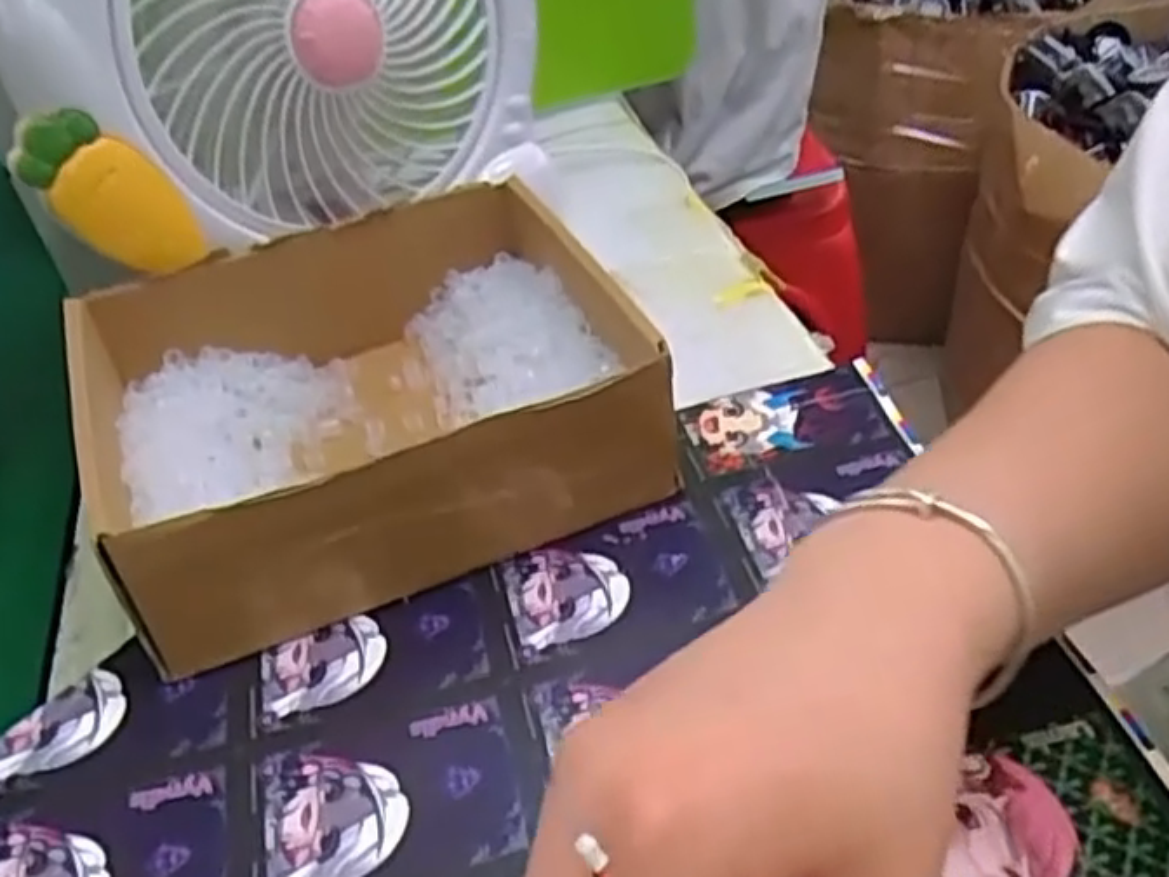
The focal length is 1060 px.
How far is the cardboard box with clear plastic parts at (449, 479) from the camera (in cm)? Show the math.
Edges: (85, 506), (663, 339)
True size ≈ 25.1 cm
Size in pixels = √((663 - 85)² + (506 - 339)²) = 602 px
Depth = focal length · true size / size in pixels = 1060 · 25.1 / 602 = 44.2 cm
